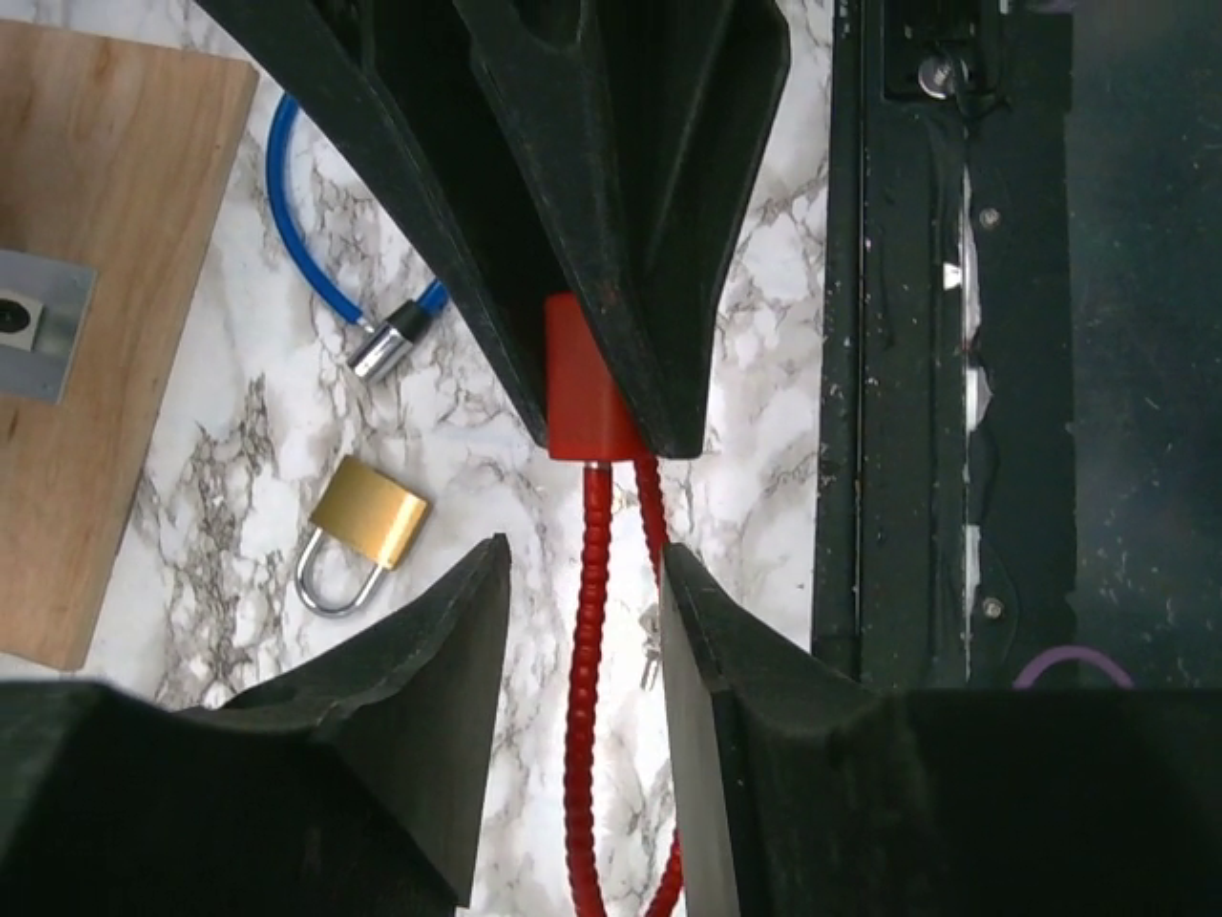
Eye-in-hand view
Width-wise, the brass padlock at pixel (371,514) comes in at 0.063 m.
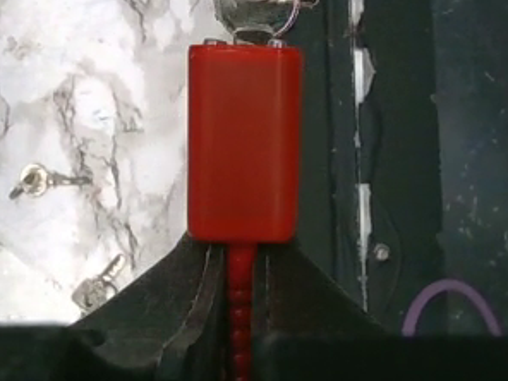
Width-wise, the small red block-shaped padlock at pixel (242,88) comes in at 0.017 m.
